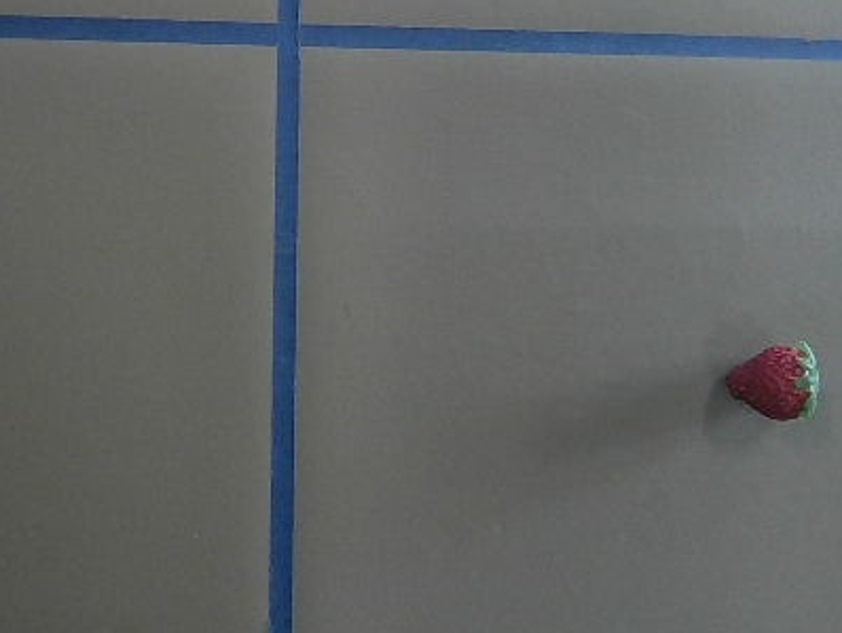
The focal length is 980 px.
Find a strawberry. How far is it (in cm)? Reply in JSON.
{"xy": [777, 382], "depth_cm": 41.1}
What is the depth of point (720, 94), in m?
0.444
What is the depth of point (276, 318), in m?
0.422
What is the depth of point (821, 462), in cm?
44.0
